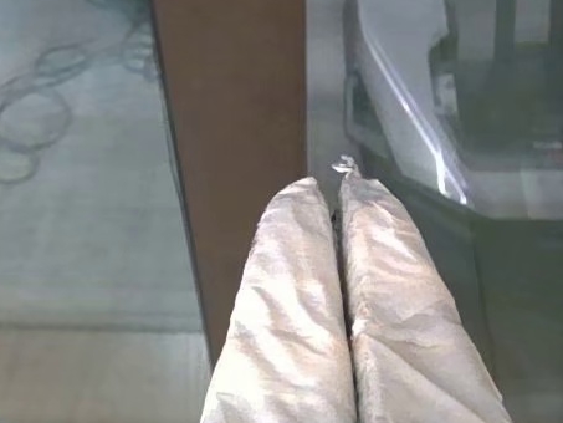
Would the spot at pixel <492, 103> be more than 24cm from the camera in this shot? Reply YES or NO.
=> YES.
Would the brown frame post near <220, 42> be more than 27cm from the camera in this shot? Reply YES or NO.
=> YES.
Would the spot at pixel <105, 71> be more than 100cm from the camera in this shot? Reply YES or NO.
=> NO.
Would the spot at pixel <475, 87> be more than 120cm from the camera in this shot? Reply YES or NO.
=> NO.
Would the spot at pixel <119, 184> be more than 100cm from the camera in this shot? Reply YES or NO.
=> NO.
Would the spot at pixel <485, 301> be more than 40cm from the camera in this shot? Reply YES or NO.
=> YES.
